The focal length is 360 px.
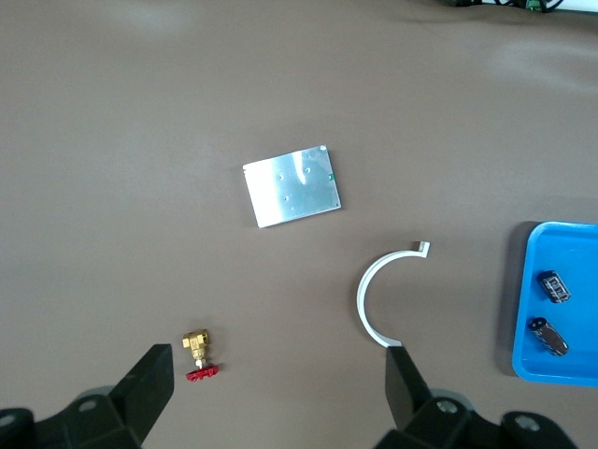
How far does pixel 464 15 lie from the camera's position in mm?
578

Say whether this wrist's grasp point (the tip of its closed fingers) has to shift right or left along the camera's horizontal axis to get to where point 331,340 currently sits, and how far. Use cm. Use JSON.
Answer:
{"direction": "right", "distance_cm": 5.9}

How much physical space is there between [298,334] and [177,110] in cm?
41.7

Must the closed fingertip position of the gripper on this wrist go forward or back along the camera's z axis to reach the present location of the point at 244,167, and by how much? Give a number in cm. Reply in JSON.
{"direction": "forward", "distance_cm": 38.0}

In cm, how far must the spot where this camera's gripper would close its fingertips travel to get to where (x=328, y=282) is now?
44.2

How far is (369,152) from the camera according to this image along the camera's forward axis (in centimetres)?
58.9

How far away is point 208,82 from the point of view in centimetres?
58.0

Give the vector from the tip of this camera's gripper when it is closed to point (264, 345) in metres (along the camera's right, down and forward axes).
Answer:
(-0.052, 0.134, 0.444)

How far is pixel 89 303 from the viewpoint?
0.600 meters

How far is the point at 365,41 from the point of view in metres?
0.578

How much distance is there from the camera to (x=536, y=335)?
590 mm

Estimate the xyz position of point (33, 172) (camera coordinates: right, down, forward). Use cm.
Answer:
(-43.8, -9.1, 58.5)

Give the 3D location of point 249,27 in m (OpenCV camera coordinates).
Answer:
(-0.085, -0.321, 0.575)

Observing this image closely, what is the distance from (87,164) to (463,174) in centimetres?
61.6

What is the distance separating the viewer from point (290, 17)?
0.575 metres

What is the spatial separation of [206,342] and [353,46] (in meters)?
0.542

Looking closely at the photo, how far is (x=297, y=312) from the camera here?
605 mm

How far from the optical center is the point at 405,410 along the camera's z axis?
4.82 inches

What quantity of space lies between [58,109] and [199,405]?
1.772 ft

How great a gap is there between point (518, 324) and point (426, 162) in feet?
0.981

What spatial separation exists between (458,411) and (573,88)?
687 millimetres

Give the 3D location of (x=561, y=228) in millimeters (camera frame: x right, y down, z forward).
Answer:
(410, 0, 568)
